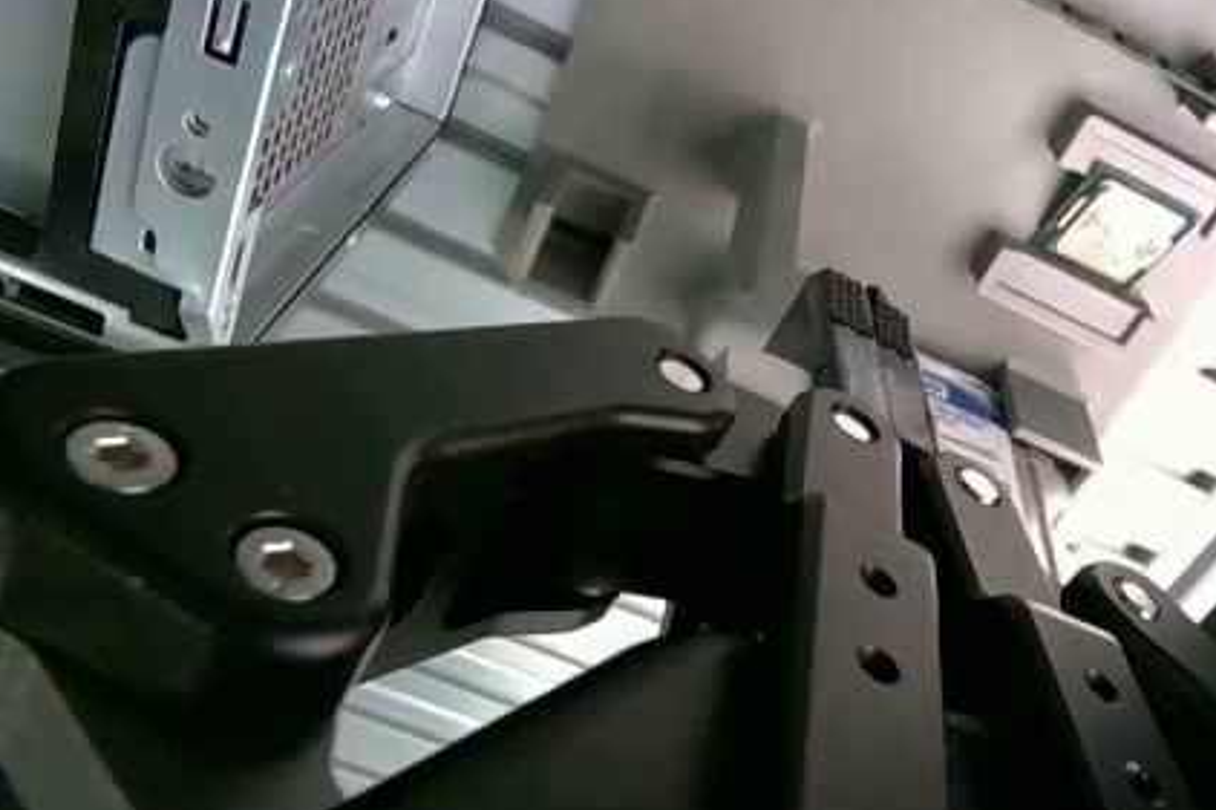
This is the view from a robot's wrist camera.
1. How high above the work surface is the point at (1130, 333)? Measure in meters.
0.015 m
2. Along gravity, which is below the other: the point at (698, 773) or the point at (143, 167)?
the point at (143, 167)
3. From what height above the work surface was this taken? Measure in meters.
0.344 m
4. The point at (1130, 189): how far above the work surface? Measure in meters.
0.017 m
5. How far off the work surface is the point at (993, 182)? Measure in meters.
0.000 m
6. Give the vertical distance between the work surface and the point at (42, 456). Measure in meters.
0.288 m
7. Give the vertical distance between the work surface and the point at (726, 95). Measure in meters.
0.000 m
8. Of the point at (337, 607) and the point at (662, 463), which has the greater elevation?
the point at (337, 607)
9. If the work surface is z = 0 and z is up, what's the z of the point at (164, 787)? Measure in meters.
0.300 m
